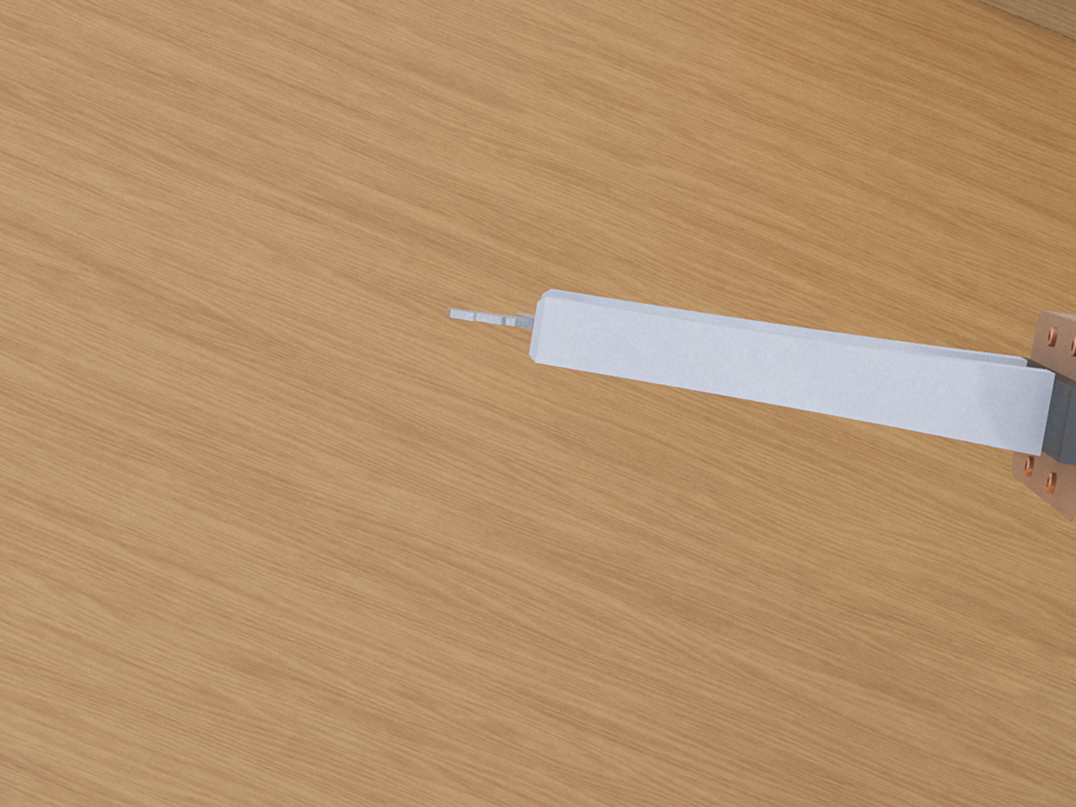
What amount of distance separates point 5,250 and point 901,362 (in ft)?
5.11

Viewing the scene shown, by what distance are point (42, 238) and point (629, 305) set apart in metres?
1.51

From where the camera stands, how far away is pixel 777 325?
650mm

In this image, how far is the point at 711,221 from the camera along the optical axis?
2.32m

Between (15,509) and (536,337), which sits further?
(15,509)

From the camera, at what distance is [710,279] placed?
2275 mm

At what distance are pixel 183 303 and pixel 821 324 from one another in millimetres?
547

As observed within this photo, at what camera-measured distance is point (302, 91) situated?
2.29 metres

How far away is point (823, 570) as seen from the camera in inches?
82.50

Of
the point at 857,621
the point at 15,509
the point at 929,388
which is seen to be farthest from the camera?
the point at 857,621

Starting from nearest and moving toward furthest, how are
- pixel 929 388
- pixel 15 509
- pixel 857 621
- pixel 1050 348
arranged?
pixel 929 388
pixel 1050 348
pixel 15 509
pixel 857 621

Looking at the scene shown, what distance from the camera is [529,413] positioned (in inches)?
83.45

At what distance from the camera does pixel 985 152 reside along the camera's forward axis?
248.4 centimetres

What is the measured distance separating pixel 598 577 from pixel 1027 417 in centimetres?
143.0

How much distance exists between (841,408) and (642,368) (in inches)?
1.82

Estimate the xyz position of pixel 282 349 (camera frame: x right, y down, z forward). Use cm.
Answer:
(-19.9, -4.2, 209.4)

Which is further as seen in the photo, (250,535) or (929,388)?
(250,535)

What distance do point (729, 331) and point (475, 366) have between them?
60.17 inches

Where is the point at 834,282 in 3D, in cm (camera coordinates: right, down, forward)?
(25.5, -10.5, 231.4)

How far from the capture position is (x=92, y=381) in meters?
2.02

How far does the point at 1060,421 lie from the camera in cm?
59.0

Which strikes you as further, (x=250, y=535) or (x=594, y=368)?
(x=250, y=535)

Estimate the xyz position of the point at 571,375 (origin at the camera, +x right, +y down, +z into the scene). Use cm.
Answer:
(2.7, -2.3, 215.9)
